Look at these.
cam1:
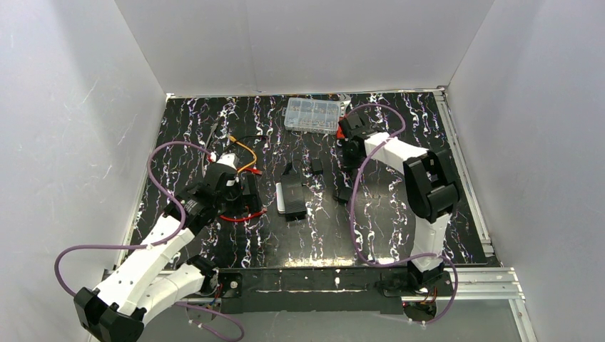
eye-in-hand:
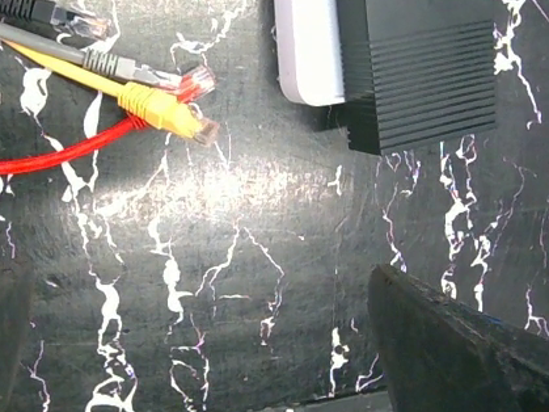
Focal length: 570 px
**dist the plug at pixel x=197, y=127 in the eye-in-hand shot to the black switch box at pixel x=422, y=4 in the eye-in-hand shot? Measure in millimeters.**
approximately 111 millimeters

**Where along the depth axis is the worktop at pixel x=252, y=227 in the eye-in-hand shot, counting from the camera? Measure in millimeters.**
approximately 299 millimeters

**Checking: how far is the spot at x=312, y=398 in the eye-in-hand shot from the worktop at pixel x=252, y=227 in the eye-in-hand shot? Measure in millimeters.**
approximately 116 millimeters

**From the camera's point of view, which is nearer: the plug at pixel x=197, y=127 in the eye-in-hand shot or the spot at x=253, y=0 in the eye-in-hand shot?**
the plug at pixel x=197, y=127 in the eye-in-hand shot

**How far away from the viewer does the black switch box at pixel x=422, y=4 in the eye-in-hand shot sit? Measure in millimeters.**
approximately 252 millimeters

